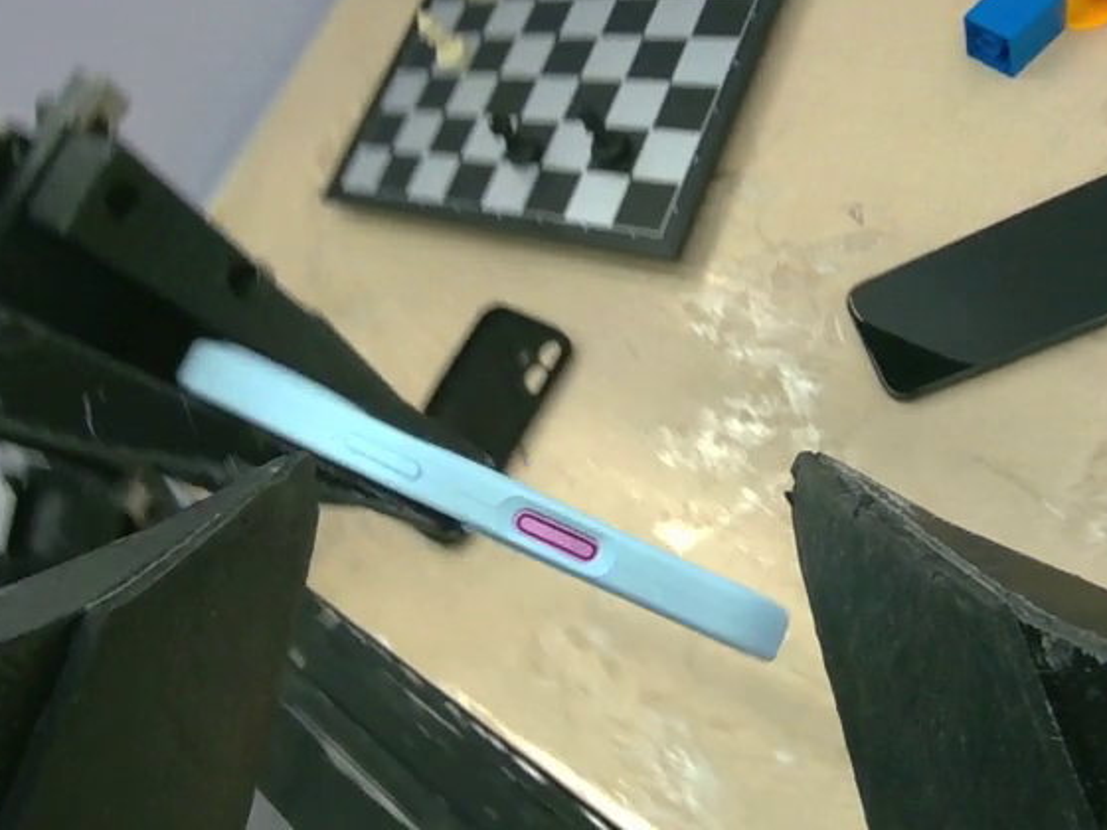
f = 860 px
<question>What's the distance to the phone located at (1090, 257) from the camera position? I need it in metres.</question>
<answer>around 0.406 m</answer>
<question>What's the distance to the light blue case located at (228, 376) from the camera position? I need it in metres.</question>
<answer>around 0.187 m</answer>
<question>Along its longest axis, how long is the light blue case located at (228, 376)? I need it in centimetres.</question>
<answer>around 14.0 cm</answer>
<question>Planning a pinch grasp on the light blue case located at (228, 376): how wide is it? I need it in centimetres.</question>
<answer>around 1.3 cm</answer>
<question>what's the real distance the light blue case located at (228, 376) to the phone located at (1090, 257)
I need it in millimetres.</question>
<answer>around 397 mm</answer>
